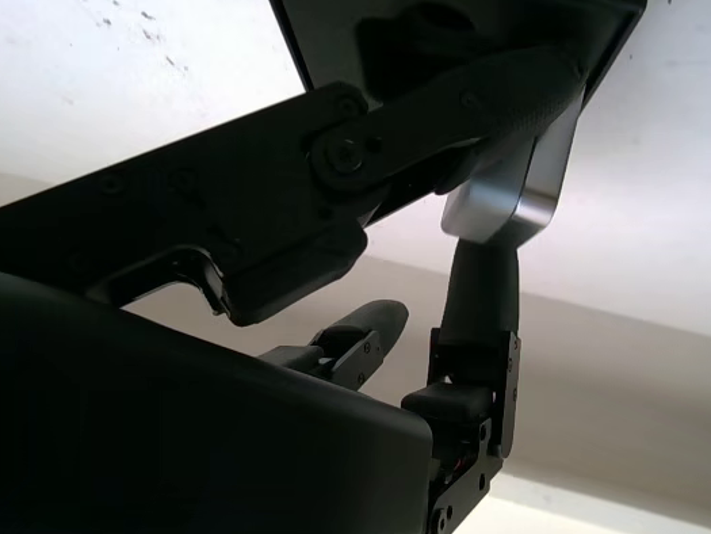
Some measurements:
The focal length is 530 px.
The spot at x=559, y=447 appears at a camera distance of 63 centimetres.
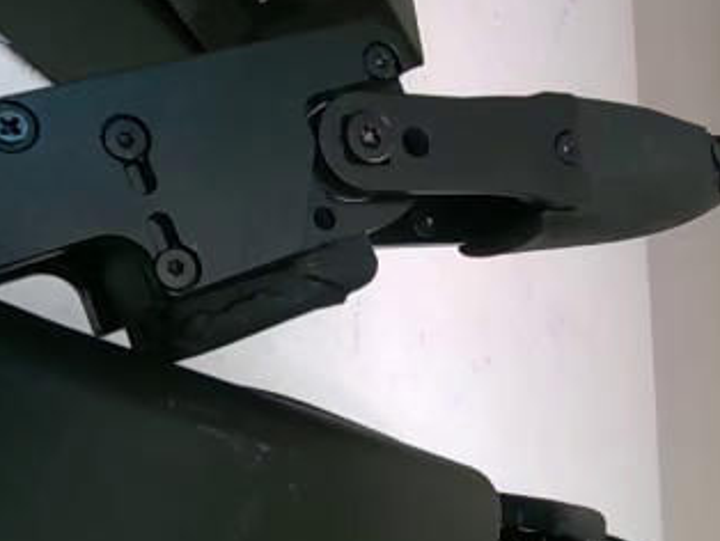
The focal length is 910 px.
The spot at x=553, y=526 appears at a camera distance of 13 centimetres.
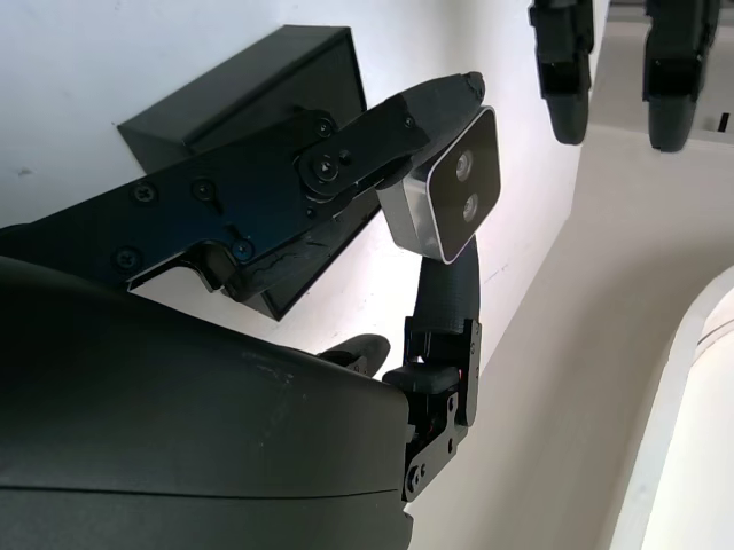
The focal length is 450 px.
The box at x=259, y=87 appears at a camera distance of 14 centimetres.
